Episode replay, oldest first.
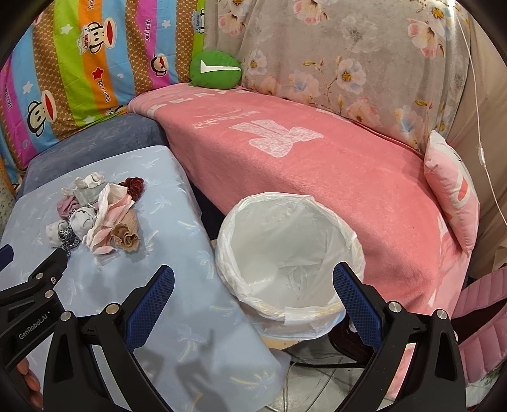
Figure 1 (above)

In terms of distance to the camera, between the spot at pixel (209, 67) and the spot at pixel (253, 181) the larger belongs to the spot at pixel (209, 67).
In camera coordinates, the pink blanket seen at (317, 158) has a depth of 0.47 m.
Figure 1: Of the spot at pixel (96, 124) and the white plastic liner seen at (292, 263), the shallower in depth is the white plastic liner seen at (292, 263).
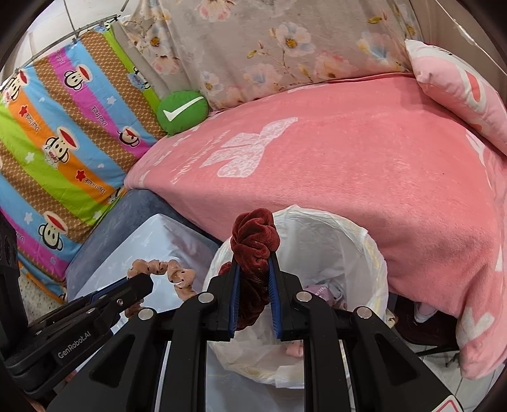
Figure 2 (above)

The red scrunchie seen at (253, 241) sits 0.11 m from the camera.
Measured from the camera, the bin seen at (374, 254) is 0.20 m away.
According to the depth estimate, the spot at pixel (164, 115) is 1.06 m from the camera.
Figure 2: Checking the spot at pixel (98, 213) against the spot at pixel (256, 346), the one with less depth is the spot at pixel (256, 346).
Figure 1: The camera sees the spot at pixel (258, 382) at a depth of 0.17 m.
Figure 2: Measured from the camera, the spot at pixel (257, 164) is 0.41 m away.
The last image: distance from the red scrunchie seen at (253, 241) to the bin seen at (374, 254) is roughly 0.17 m
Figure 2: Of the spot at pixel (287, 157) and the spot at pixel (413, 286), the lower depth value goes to the spot at pixel (413, 286).
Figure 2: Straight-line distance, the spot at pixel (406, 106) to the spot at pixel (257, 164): 0.41 m.
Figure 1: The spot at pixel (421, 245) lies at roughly 0.30 m from the camera.
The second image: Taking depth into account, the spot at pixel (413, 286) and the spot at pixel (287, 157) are 0.34 m apart.
